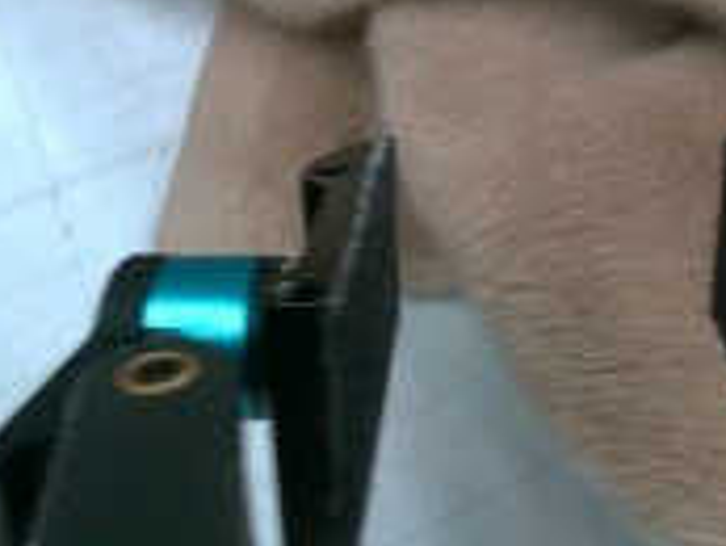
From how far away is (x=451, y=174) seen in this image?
0.174 metres

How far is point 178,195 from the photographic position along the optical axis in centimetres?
19.5

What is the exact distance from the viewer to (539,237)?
17.1 cm

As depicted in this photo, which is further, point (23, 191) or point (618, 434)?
point (23, 191)

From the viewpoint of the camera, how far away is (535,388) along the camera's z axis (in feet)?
0.524

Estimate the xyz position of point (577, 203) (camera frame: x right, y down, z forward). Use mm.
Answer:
(41, -13, 172)

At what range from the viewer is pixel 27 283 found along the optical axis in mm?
189

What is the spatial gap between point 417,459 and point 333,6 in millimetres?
98

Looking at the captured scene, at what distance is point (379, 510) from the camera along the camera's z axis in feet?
0.533

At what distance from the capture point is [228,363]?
0.240 feet

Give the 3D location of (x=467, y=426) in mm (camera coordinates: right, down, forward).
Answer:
(19, 27, 167)

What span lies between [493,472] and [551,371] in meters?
0.020

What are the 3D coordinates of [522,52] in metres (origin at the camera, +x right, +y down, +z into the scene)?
(0.033, -0.045, 0.181)

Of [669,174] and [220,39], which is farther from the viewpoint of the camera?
[220,39]

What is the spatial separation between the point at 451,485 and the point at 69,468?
109 millimetres

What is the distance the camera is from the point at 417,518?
0.528 ft

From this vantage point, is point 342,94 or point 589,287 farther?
point 342,94

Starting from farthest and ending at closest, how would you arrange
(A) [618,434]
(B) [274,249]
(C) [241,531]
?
(B) [274,249], (A) [618,434], (C) [241,531]

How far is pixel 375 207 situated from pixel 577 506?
0.290 ft

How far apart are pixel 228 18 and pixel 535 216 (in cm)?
9.1

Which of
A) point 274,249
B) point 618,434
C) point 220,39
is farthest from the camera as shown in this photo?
point 220,39

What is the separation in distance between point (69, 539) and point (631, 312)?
0.127m

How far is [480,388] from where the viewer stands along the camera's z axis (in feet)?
0.558
